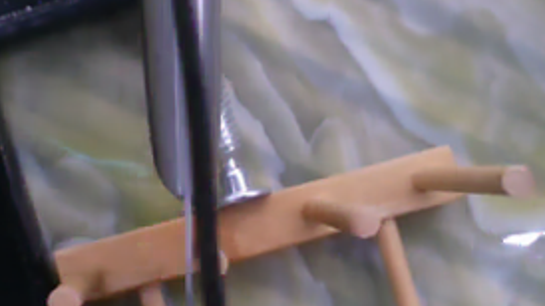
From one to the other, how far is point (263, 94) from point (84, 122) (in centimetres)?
7.2

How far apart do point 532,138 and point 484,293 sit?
6.5cm

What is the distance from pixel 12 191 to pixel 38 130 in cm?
2.9

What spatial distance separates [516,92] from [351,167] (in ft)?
0.24

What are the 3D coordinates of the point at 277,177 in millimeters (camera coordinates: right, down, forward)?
(2, 10, 359)

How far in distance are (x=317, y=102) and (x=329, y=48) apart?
2.2 cm

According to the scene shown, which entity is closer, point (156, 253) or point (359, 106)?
point (156, 253)

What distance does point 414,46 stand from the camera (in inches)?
14.37

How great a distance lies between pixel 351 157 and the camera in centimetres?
36.2

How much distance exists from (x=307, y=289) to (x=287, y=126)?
6.6cm

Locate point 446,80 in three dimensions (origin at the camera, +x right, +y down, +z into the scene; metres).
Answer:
(0.069, -0.029, 0.366)

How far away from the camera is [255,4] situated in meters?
0.36

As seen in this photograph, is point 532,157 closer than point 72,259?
No

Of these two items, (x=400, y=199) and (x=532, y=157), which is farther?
(x=532, y=157)

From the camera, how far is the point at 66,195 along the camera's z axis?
35.2cm

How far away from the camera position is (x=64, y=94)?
0.35 meters

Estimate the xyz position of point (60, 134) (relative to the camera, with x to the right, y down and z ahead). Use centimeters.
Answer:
(-8.4, -0.8, 35.2)

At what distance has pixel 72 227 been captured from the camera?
13.85 inches

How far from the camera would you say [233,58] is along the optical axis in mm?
359

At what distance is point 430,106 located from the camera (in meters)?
0.36

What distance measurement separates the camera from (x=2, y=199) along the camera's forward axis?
0.34 meters
